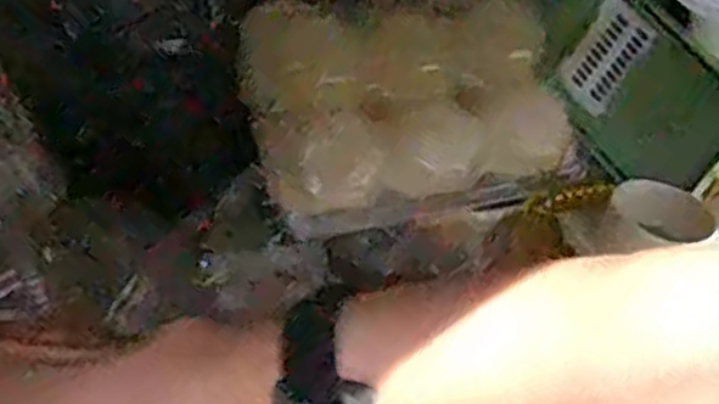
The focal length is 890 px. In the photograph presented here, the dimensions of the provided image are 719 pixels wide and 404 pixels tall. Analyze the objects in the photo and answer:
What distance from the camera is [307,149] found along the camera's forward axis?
591 millimetres

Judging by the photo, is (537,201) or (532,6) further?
(532,6)

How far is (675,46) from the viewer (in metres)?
0.56

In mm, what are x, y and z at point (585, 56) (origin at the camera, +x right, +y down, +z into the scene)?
(164, -106, 639)

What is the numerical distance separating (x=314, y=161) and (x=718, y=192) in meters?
0.29

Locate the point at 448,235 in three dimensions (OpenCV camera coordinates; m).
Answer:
(0.060, 0.022, 0.597)

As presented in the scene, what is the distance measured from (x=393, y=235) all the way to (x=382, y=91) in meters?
0.10

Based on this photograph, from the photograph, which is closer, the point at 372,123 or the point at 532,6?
the point at 372,123

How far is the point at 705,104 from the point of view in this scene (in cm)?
56.7

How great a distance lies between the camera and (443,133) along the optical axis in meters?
0.60

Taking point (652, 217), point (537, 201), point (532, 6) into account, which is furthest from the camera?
point (532, 6)

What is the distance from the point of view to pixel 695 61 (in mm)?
562

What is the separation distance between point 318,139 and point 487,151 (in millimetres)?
113

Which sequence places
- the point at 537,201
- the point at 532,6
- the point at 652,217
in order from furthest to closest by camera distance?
the point at 532,6, the point at 537,201, the point at 652,217

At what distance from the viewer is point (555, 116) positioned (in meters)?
0.60

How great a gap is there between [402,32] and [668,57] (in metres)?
0.18

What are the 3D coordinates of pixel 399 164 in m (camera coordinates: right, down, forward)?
(0.027, -0.025, 0.597)

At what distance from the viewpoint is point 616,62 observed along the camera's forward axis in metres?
0.62

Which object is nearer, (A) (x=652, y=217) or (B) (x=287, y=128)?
(A) (x=652, y=217)

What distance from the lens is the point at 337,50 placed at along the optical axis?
23.58 inches

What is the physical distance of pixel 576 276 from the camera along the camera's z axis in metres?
0.29

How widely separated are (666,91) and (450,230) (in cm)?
17.0
